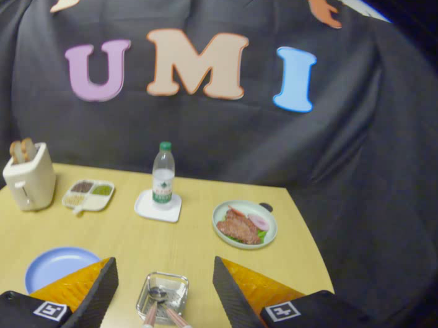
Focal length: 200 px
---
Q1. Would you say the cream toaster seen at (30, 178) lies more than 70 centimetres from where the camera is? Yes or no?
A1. no

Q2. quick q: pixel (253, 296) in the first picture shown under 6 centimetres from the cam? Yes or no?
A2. no

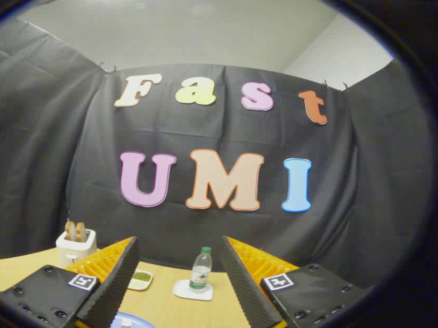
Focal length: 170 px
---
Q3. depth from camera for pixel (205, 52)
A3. I'd say 188.9 centimetres.

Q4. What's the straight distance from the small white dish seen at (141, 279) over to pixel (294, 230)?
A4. It comes to 70.9 centimetres.

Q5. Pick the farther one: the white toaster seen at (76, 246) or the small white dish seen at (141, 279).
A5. The small white dish is more distant.

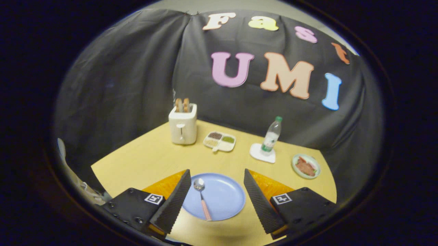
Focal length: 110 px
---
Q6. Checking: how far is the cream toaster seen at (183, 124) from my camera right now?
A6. The depth is 48.8 centimetres.

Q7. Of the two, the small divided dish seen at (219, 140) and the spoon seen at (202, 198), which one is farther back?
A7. It would be the small divided dish.

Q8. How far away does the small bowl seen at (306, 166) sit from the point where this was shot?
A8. Roughly 39.5 centimetres.

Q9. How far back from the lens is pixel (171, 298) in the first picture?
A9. About 29.1 centimetres from the camera.

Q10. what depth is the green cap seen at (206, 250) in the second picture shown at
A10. 48.0 centimetres from the camera.

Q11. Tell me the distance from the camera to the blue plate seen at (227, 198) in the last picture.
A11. Close to 28.6 centimetres.

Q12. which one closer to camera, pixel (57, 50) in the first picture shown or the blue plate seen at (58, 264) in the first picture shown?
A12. The blue plate seen at (58, 264) in the first picture shown, it seems.

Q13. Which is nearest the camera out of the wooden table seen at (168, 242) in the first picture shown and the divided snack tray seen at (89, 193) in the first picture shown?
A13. Looks like the wooden table.

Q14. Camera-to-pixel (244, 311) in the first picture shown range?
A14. The camera is 7.2 centimetres from pixel (244, 311) in the first picture shown.

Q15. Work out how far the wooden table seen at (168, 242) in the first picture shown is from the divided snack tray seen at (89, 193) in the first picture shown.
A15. Just about 33.8 centimetres.

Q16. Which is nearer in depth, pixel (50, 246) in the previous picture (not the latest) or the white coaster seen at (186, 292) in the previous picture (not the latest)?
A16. The white coaster seen at (186, 292) in the previous picture (not the latest), I think.

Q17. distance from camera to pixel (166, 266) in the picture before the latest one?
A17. The camera is 66.2 centimetres from pixel (166, 266) in the picture before the latest one.

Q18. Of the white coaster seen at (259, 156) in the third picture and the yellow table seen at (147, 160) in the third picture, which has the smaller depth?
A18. Looks like the yellow table.

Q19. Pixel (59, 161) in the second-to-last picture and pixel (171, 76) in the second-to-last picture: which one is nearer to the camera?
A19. Pixel (59, 161) in the second-to-last picture is closest.

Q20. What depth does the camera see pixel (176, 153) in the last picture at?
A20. The depth is 47.5 centimetres.

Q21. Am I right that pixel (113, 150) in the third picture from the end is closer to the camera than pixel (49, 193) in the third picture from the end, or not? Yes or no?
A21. no

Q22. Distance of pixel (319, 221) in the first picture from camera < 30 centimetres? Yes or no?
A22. no

